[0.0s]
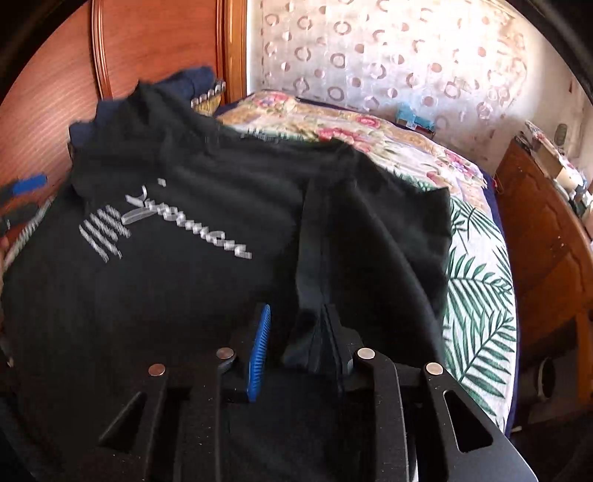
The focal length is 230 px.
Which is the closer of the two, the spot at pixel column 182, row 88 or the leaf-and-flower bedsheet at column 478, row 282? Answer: The leaf-and-flower bedsheet at column 478, row 282.
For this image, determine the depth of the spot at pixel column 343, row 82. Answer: 142.7 cm.
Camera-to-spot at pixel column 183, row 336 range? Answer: 12.7 cm.
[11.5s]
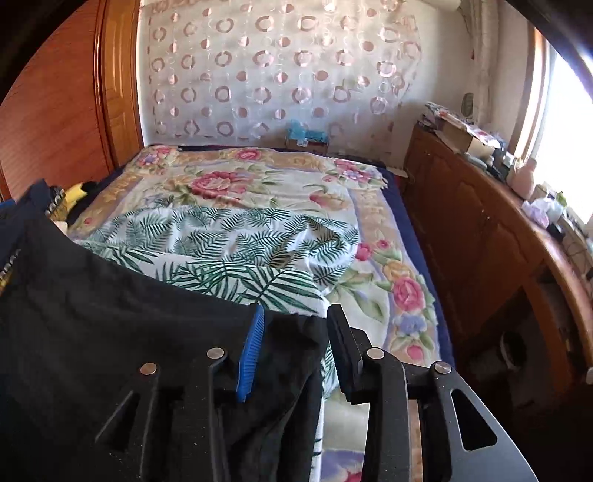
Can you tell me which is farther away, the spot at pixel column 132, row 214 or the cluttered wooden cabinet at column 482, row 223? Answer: The cluttered wooden cabinet at column 482, row 223.
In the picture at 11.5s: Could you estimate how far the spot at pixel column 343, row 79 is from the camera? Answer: 132.0 cm.
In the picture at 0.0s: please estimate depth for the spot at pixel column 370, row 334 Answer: 13.6 cm.
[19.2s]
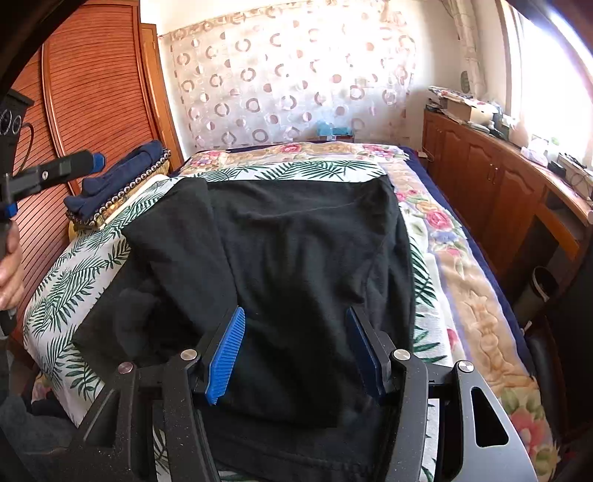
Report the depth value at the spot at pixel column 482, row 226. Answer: 103.1 cm.
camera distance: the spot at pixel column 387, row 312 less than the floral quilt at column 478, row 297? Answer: Yep.
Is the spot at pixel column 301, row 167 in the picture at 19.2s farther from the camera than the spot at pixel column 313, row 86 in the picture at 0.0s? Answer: Nope.
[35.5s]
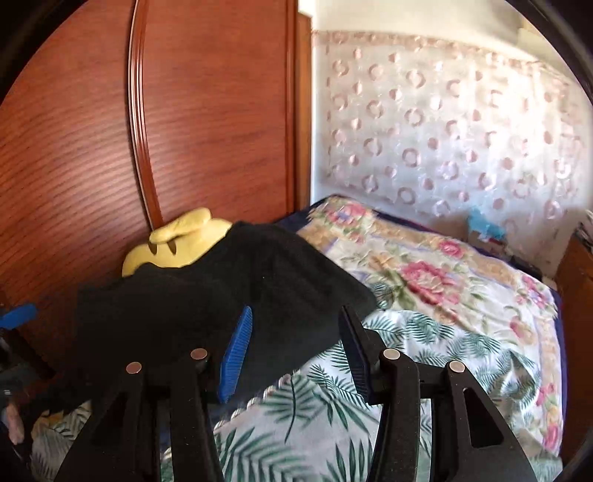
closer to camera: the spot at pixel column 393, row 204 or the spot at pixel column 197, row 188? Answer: The spot at pixel column 197, row 188.
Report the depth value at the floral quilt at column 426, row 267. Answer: 82.4 cm.
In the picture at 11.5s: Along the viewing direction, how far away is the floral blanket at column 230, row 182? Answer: 92.2 cm.
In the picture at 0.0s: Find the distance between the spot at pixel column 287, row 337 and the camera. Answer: 13.5 cm.
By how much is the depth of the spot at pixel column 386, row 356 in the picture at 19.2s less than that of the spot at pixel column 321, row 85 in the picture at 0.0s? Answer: 143.6 cm.
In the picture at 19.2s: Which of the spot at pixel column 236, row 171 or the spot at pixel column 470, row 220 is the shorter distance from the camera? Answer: The spot at pixel column 236, row 171.
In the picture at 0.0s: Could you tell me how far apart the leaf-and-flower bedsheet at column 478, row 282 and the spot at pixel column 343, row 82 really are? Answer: 186.8 cm.
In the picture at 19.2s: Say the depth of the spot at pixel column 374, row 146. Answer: 128.7 cm.
